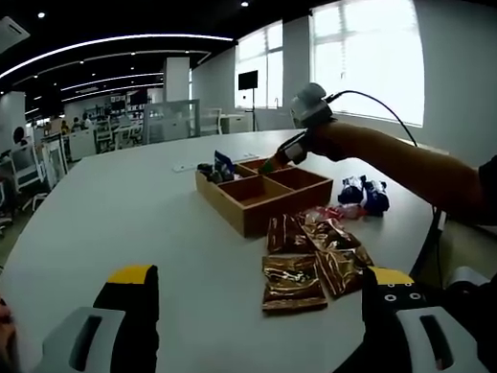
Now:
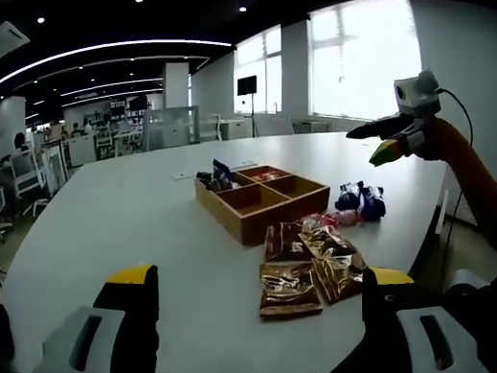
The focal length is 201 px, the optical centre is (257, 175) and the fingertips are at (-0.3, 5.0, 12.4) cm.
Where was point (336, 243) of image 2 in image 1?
[340, 236]
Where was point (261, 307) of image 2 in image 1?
[265, 301]
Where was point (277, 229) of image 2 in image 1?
[279, 221]
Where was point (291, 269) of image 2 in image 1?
[295, 262]
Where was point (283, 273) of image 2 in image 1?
[286, 266]
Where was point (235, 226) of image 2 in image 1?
[237, 218]
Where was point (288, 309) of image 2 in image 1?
[292, 303]
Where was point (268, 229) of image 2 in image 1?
[271, 221]
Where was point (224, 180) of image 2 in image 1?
[226, 172]
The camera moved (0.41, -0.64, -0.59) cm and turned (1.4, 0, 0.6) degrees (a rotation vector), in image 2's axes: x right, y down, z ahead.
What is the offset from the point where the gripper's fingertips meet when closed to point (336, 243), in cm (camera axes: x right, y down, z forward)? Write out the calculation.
Match in image 1: (340, 236)
Lens distortion: too large to triangulate
Depth by eye ≈ 25.5 cm
Right of the camera ≈ 11.1 cm
Down from the camera ≈ 9.4 cm
From the fingertips = (right, down, depth) - fingertips = (11.1, 9.4, 25.5) - (-0.3, 5.0, 12.4) = (11.4, 4.4, 13.1) cm
Is that point where the fingertips would close? no
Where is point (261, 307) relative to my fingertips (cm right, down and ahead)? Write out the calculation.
Match in image 1: (265, 301)
Lens distortion: too large to triangulate
Depth by eye ≈ 16.9 cm
Right of the camera ≈ 0.5 cm
Down from the camera ≈ 13.1 cm
From the fingertips = (right, down, depth) - fingertips = (0.5, 13.1, 16.9) - (-0.3, 5.0, 12.4) = (0.8, 8.1, 4.5) cm
Is that point where the fingertips would close? no
